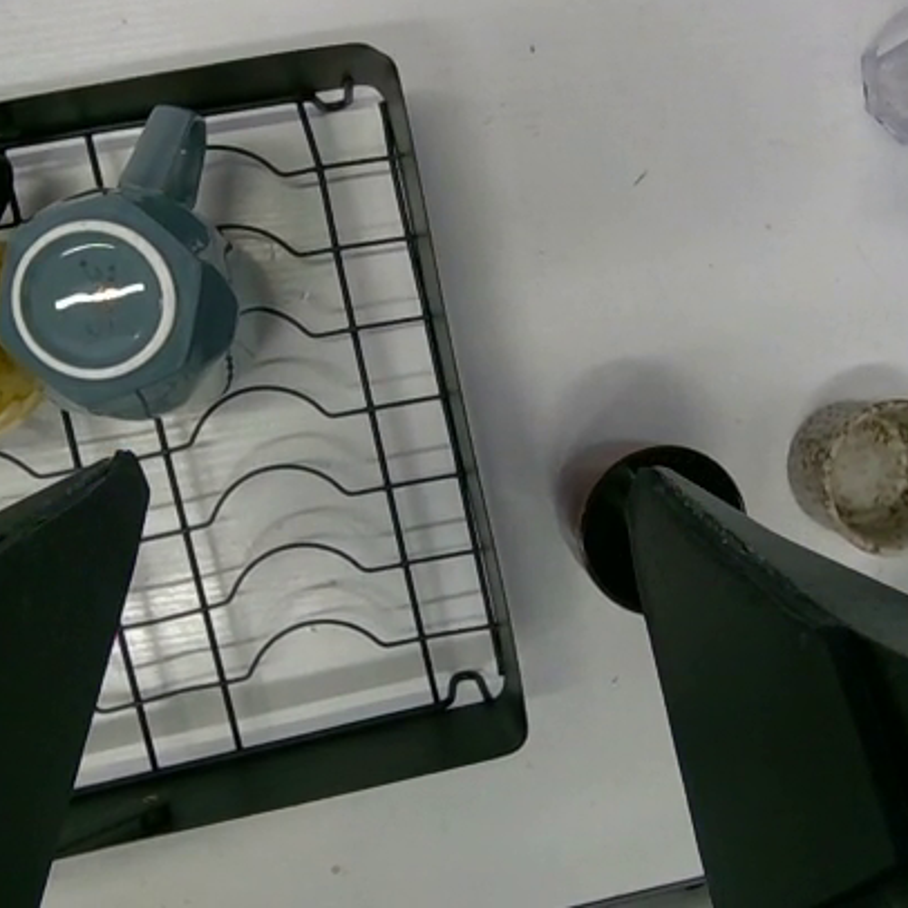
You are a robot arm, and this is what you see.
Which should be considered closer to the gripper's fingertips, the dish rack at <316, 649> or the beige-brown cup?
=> the dish rack
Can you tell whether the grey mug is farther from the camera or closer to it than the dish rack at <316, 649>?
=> closer
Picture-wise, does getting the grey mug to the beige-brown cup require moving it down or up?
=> down
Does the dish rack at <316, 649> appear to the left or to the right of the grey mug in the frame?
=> right
